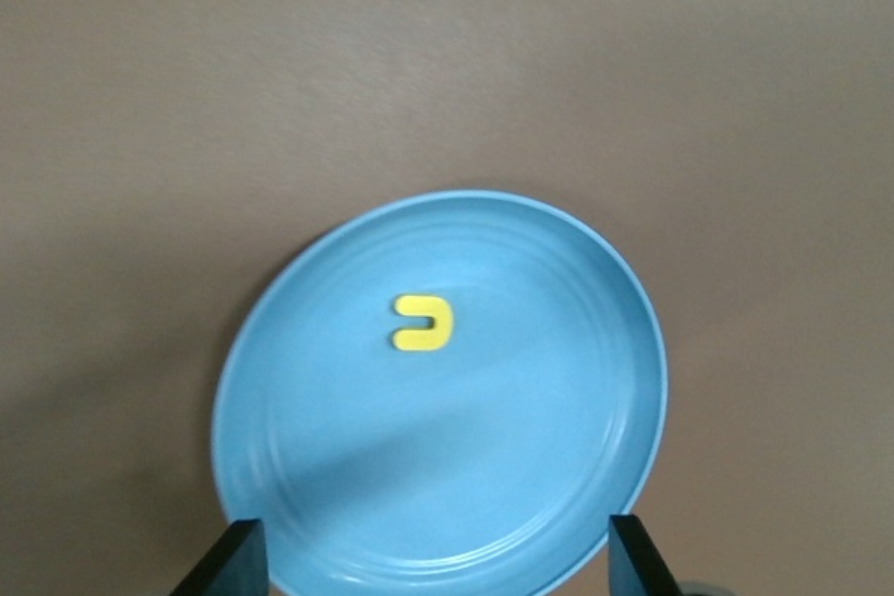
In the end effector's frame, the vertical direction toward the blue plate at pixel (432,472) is down.
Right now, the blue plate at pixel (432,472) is 10.3 cm from the gripper tips.
